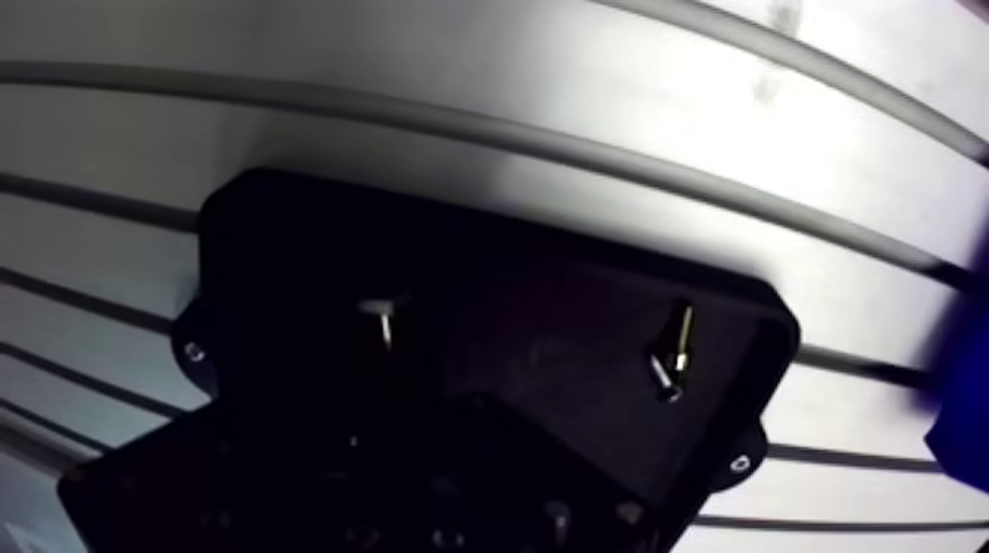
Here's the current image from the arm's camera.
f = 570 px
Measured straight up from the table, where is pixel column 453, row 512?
Around 10.0 centimeters.
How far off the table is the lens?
Around 16.3 centimeters.
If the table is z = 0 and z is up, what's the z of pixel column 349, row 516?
Around 10.6 centimeters.
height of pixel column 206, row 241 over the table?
Around 1.9 centimeters.
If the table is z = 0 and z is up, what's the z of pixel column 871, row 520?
Around 0.0 centimeters.
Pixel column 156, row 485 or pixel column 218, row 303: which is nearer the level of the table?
Pixel column 218, row 303.
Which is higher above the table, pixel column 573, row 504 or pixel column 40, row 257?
Pixel column 573, row 504.
